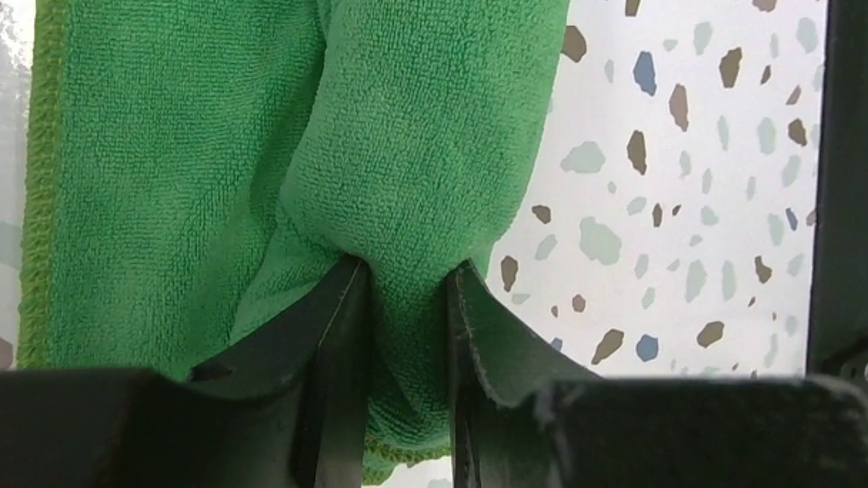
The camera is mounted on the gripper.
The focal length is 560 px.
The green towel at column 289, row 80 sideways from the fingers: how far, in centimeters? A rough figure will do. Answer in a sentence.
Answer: For the fingers to line up with the green towel at column 289, row 80, the hand should shift 3 centimeters to the left.
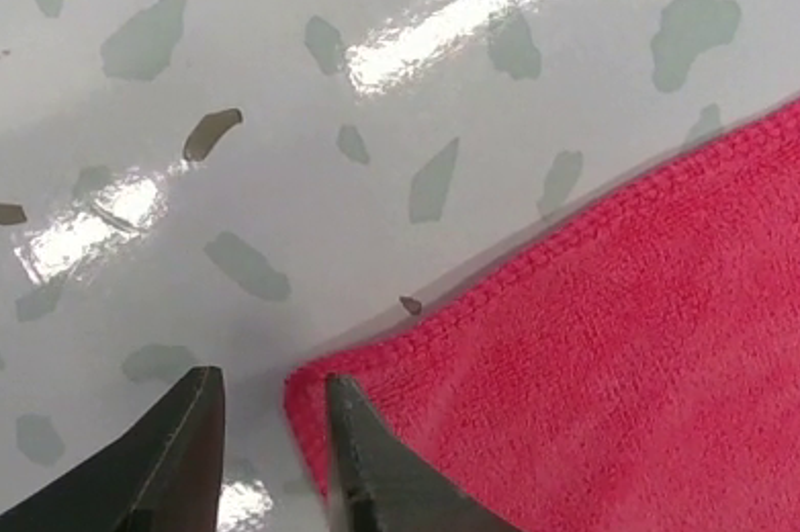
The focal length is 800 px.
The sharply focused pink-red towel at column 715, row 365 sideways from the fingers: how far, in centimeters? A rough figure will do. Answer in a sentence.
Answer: For the fingers to line up with the sharply focused pink-red towel at column 715, row 365, the hand should shift 9 centimeters to the right.
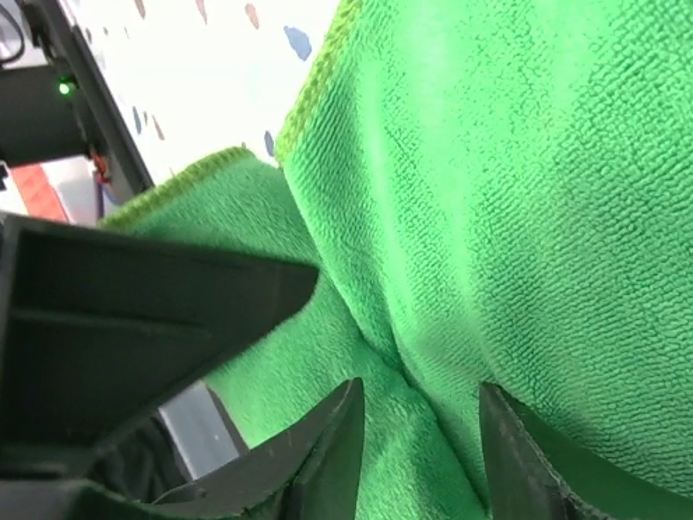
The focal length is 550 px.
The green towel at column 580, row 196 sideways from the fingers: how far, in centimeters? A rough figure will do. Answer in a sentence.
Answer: For the fingers to line up with the green towel at column 580, row 196, the hand should shift 3 centimeters to the right.
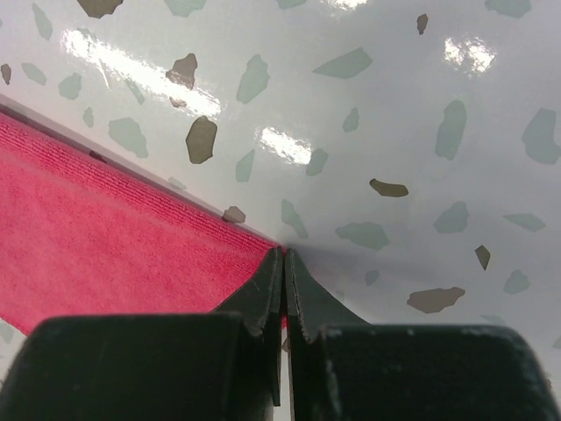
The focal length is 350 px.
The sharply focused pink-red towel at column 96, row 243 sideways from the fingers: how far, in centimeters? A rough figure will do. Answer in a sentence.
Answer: For the fingers to line up with the sharply focused pink-red towel at column 96, row 243, the hand should shift 10 centimeters to the left.
